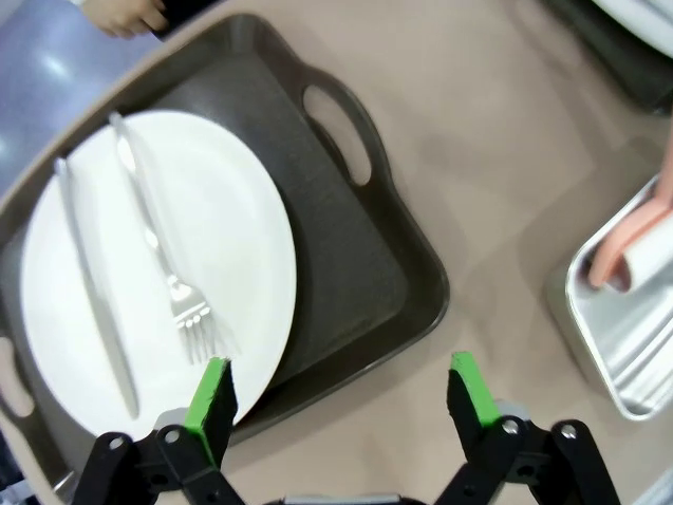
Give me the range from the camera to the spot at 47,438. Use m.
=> 0.261 metres
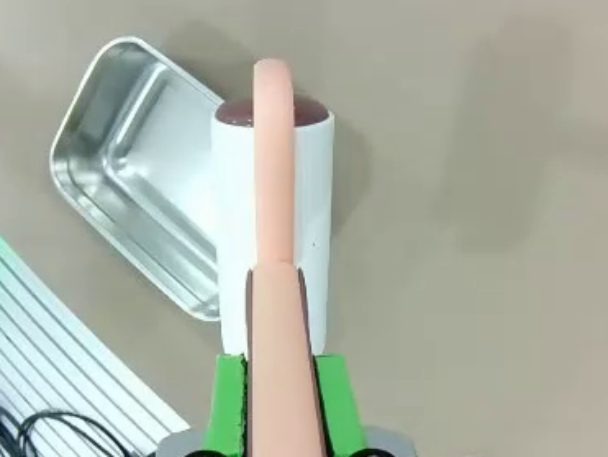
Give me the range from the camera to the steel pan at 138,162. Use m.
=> 0.447 metres
